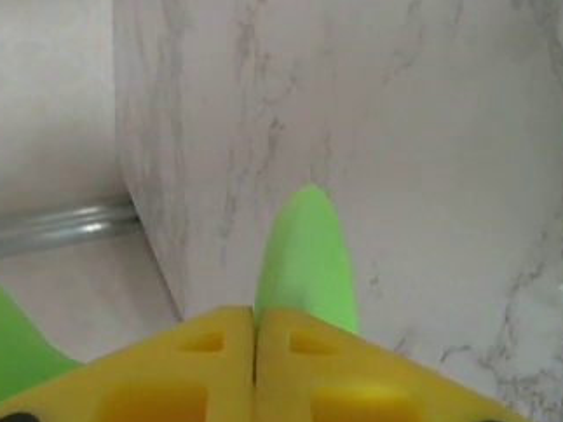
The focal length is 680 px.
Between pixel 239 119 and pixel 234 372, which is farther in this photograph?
pixel 239 119

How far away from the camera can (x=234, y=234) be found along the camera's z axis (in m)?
0.43

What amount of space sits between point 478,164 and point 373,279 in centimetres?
8.7

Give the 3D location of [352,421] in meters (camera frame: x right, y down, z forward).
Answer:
(0.007, 0.022, 0.075)

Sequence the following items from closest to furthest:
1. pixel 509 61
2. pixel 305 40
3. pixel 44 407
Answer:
pixel 44 407
pixel 509 61
pixel 305 40

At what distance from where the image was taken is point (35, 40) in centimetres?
65.2

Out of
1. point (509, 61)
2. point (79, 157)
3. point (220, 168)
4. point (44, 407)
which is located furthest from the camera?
point (79, 157)

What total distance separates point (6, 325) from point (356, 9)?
6.72 inches

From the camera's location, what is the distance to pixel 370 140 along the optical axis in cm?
26.2

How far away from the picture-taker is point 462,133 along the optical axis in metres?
0.21

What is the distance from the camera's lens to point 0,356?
13.7 centimetres

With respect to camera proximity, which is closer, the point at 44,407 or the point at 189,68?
the point at 44,407

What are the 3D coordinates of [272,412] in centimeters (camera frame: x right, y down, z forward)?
(-0.1, 1.9, 6.8)

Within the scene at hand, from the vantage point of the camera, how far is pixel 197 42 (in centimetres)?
43.2

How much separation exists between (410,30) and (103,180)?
62.5cm

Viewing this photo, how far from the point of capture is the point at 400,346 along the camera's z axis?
10.74 inches

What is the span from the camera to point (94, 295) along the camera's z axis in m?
0.73

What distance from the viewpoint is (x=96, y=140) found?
0.76m

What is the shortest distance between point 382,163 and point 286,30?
0.296 ft

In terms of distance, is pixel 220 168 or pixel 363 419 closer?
pixel 363 419

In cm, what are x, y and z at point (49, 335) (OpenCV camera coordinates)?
(-23.1, 12.3, 68.5)

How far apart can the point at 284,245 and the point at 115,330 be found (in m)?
0.63

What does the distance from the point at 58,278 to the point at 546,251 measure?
2.110 ft
